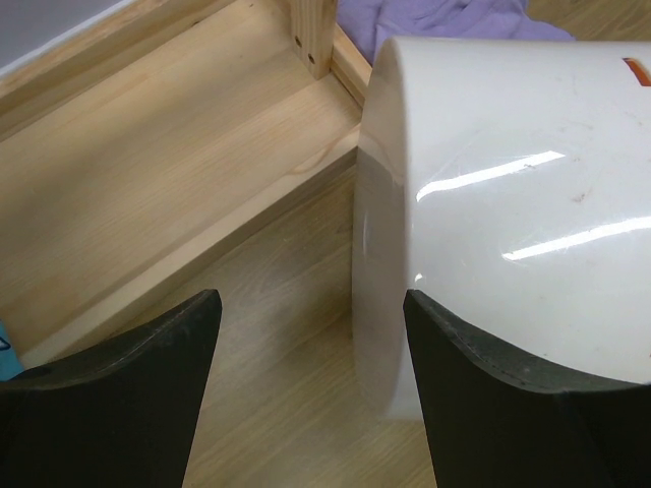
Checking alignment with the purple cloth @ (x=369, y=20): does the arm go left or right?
right
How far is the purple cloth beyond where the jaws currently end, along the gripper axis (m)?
0.356
